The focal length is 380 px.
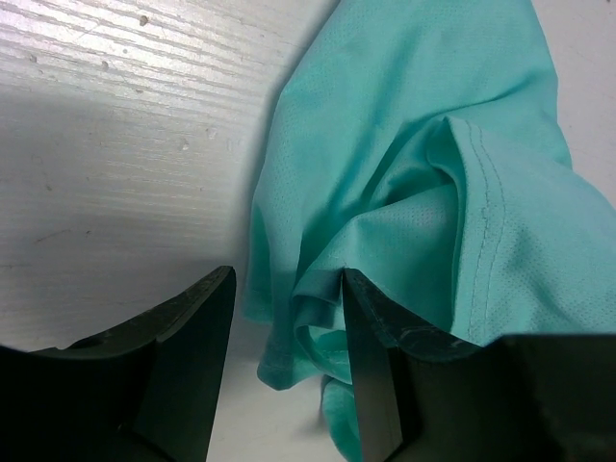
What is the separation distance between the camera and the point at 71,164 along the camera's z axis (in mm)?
120

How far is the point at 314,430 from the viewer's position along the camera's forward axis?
222 millimetres

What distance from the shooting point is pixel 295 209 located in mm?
151

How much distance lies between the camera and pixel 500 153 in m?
0.161

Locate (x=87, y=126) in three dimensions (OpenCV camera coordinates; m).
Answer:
(-0.068, -0.034, 0.119)

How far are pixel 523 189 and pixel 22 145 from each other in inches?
7.15

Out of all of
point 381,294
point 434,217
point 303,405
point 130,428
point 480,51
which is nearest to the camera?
point 130,428

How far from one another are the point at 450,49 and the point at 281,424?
210 mm

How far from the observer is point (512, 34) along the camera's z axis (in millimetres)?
186

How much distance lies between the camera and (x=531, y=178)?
0.529ft

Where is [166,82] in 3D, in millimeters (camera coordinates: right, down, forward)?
(-45, -51, 127)

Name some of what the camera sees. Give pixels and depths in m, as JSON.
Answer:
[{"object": "double-stitched hem", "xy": [491, 192], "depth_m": 0.151}]

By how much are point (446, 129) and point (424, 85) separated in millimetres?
25

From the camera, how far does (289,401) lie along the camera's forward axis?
0.669 ft

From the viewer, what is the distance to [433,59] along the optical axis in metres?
0.172

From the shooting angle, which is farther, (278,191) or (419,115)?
(419,115)

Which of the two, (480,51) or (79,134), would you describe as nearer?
(79,134)

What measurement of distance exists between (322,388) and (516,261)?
12.5cm
